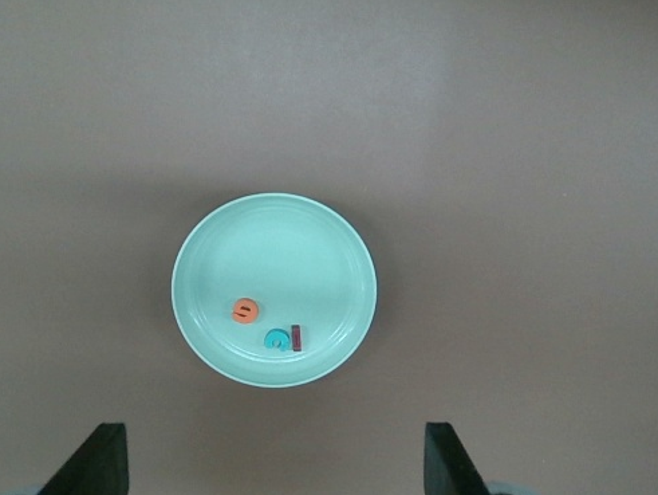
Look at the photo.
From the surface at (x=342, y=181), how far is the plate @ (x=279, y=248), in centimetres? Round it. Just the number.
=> 9
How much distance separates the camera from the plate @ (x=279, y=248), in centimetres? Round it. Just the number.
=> 51
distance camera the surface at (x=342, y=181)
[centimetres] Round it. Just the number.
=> 51
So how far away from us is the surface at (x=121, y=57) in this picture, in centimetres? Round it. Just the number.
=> 46
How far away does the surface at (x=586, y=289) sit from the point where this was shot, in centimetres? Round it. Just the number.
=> 55
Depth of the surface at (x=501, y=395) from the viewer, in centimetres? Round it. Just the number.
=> 57
